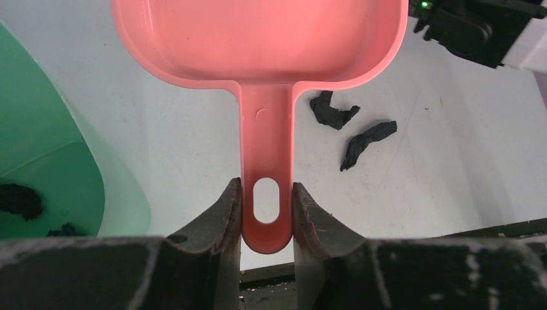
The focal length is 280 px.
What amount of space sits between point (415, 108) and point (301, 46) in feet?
1.620

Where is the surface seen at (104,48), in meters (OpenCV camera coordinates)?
(-0.267, -0.170, 0.431)

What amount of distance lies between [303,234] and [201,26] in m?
0.124

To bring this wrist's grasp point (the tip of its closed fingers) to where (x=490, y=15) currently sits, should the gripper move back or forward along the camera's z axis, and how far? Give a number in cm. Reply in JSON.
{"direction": "forward", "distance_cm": 9.9}

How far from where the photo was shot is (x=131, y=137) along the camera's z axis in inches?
16.14

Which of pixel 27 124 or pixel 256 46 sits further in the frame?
pixel 27 124

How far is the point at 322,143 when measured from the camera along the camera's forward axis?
19.22 inches

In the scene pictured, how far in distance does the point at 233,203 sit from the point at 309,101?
0.417 m

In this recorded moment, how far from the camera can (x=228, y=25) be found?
151mm

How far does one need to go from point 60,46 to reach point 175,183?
27.1 centimetres

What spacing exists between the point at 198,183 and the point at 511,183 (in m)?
0.639

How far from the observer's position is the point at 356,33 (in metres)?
0.152

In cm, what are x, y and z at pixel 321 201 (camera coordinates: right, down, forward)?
(7.8, 7.6, 46.2)

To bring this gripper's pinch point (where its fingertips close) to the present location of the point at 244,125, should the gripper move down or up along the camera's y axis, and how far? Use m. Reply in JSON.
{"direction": "up", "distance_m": 0.032}

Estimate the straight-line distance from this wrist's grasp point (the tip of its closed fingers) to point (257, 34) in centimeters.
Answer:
8.5

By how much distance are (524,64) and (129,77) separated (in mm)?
494

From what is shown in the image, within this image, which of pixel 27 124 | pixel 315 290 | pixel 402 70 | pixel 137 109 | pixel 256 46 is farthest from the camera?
pixel 402 70

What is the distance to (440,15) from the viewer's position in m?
0.265

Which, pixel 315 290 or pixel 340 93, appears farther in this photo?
pixel 340 93

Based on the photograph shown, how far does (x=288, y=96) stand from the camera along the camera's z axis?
0.131 metres

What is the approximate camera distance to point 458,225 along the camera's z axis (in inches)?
20.60

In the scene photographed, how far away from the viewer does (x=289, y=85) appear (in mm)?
130

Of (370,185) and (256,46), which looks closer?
(256,46)

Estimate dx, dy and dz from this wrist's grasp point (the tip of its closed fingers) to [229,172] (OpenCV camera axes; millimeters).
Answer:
(-70, 7, 285)

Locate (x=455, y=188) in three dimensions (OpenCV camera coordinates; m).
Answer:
(0.354, 0.064, 0.541)

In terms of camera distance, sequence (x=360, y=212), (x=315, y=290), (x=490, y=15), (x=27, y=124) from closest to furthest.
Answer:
1. (x=315, y=290)
2. (x=490, y=15)
3. (x=27, y=124)
4. (x=360, y=212)

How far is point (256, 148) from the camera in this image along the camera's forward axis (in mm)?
134
